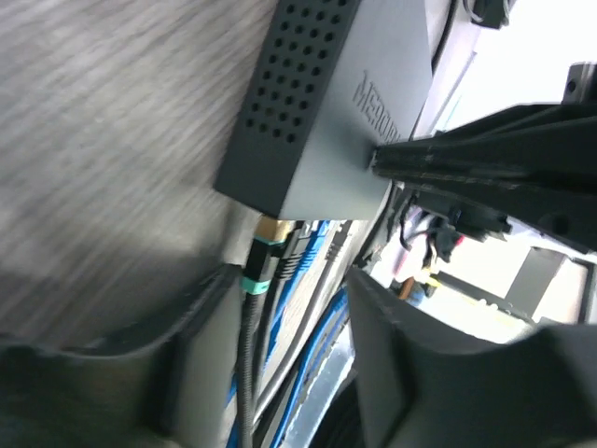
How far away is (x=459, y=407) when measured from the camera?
5.3 cm

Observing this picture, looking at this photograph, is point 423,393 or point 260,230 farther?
point 260,230

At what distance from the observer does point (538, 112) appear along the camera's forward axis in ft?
0.54

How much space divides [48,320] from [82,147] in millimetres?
40

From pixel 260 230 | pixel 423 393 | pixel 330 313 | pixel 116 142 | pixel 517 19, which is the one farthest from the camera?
pixel 517 19

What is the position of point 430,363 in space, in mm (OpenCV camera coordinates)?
(20, 21, 55)

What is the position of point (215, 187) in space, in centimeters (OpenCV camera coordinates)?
(-2.7, -1.3, 11.8)

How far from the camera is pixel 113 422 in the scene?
5.3 cm

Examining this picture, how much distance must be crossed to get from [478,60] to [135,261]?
746mm

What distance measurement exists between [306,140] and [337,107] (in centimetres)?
1.9

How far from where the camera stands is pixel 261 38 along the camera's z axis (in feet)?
0.36

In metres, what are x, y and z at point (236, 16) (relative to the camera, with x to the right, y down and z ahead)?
(-0.017, -0.056, 0.096)

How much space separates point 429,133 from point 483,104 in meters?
0.30

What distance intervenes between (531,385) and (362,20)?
0.339 feet

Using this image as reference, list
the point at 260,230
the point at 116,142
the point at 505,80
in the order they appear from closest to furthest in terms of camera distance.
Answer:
1. the point at 116,142
2. the point at 260,230
3. the point at 505,80

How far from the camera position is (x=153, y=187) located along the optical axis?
95 mm

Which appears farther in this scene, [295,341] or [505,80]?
[505,80]

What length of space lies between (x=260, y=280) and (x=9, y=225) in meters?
0.09

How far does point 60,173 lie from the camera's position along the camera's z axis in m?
0.07

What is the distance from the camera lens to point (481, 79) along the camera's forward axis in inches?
27.17

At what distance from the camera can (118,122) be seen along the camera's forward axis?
7.8 cm

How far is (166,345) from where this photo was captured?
0.07 meters

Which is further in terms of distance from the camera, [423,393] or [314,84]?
[314,84]
